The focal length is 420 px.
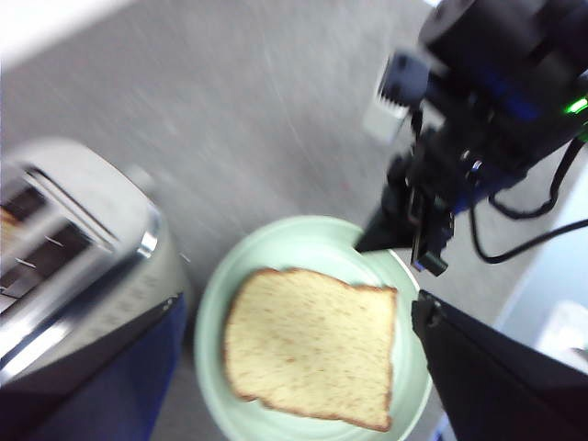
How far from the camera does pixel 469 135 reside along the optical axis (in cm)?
26.6

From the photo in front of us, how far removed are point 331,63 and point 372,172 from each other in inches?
9.16

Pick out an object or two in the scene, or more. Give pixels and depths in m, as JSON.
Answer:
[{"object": "toaster", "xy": [74, 239], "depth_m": 0.316}]

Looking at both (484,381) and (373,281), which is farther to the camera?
(373,281)

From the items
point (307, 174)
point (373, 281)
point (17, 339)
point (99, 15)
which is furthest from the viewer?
point (99, 15)

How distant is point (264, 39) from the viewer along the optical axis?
2.400ft

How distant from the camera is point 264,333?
1.456 feet

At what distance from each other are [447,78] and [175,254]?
0.879 ft

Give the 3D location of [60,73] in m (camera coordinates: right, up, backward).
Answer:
(-0.373, 0.230, -0.649)

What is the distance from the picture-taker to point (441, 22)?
233mm

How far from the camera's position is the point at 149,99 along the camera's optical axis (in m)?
0.639

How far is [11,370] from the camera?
0.887ft

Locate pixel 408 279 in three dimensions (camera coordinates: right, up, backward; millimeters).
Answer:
(122, -67, -474)

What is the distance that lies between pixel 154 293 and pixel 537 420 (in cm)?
33.1

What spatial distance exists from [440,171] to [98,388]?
0.257 meters

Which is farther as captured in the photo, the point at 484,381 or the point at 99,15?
the point at 99,15

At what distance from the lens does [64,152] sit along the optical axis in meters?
0.353

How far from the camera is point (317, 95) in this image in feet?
2.217
